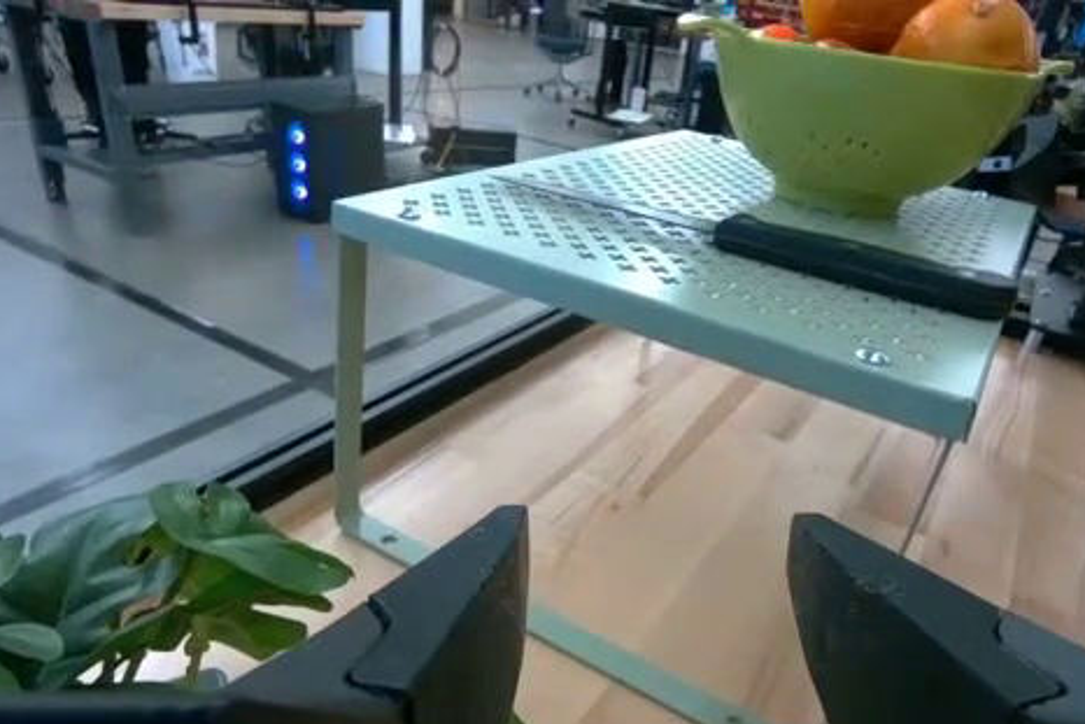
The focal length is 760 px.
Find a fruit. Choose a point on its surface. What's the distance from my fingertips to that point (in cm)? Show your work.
Where the fingertips would meet: at (665, 557), depth ≈ 11.0 cm
Fruit: at (979, 43), depth ≈ 30.2 cm
Ahead = object depth − fingertip depth = 30.2 − 11.0 = 19.2 cm
Right of the fingertips ≈ 14.5 cm
Down from the fingertips ≈ -17.4 cm
Straight-line distance = √(ahead² + right² + down²) = √(19.2² + 14.5² + (-17.4)²) = 29.7 cm
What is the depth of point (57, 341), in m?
2.30
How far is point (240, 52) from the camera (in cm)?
362.8
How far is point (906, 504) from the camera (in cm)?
42.1
